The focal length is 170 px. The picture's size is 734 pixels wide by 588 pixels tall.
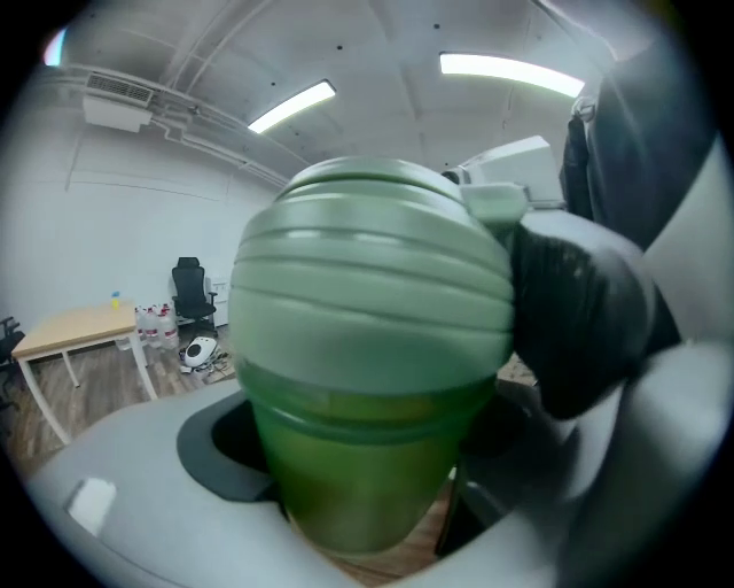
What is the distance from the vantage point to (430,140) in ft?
8.63

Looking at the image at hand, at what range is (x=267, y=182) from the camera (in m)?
3.10

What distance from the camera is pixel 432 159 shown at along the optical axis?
10.571 ft

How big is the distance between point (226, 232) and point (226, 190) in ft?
2.58

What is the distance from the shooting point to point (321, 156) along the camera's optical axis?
138.66 inches

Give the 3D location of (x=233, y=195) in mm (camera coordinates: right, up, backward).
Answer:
(-2384, 1748, -2524)

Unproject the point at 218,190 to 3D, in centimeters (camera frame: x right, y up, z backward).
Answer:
(-250.5, 174.6, -223.5)

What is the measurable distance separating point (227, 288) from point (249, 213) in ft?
5.10

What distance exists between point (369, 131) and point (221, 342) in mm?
4368

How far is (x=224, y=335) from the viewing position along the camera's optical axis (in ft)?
7.30

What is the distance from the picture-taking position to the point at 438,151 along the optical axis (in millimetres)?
2900

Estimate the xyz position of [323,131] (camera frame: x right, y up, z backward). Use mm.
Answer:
(-734, 3056, -2588)

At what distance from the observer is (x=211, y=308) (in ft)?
6.80

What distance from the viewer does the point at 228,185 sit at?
238.2 centimetres

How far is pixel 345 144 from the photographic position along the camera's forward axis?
9.906 ft
